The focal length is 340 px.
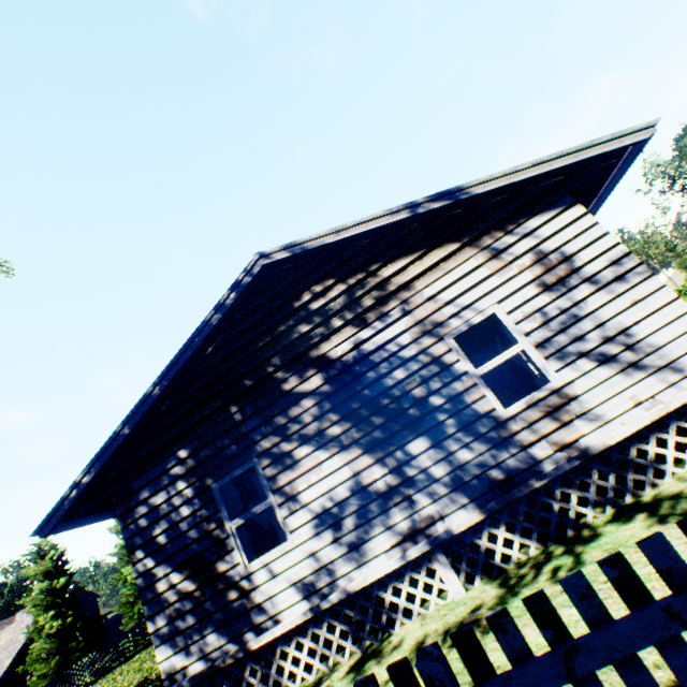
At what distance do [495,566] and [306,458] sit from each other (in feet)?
10.7

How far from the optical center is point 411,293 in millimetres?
6215

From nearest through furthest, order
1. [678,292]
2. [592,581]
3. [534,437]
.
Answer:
[592,581], [534,437], [678,292]

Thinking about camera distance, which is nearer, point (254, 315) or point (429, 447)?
point (429, 447)

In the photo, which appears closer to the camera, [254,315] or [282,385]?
[282,385]

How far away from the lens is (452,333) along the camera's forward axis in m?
5.84

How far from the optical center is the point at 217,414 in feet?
21.9

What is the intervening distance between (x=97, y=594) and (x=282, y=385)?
68373mm

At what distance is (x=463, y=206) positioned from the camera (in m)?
6.26

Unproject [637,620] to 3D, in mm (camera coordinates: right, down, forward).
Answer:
(1235, 1168, 1445)

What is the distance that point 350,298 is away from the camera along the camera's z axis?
651 centimetres

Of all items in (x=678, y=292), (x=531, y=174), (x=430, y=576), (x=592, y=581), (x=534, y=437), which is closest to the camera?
(x=592, y=581)

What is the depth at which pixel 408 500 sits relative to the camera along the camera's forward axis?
543 centimetres

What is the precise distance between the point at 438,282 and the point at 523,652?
17.3 ft

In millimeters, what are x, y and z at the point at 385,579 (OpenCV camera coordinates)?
(660, 3668, 5348)

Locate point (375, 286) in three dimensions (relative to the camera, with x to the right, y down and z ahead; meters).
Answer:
(0.59, -1.08, 6.44)

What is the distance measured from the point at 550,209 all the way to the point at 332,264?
3.95 metres

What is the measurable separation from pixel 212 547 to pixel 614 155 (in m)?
9.61

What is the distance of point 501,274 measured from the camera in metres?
5.87

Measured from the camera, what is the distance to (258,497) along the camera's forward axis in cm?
1089

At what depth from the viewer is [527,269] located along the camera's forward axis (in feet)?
18.9

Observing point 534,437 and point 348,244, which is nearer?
point 534,437

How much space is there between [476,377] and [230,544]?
512 centimetres
